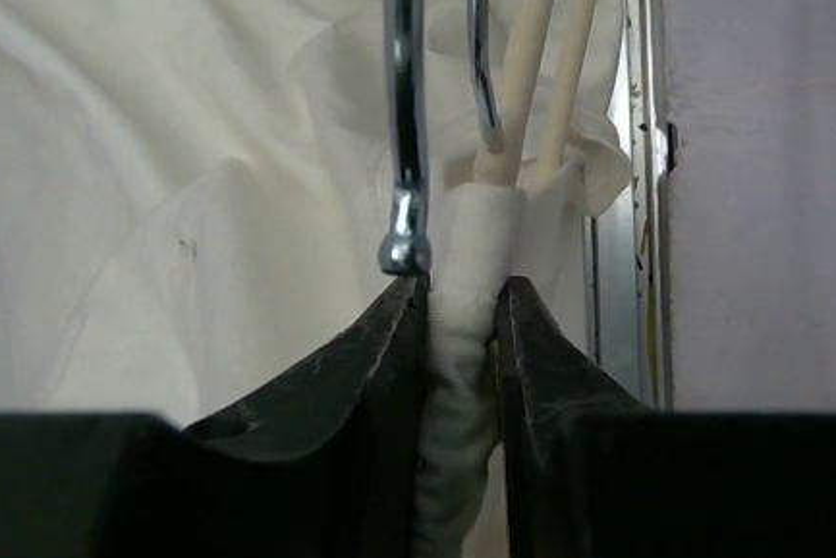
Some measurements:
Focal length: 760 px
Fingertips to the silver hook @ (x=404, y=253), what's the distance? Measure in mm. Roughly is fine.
23
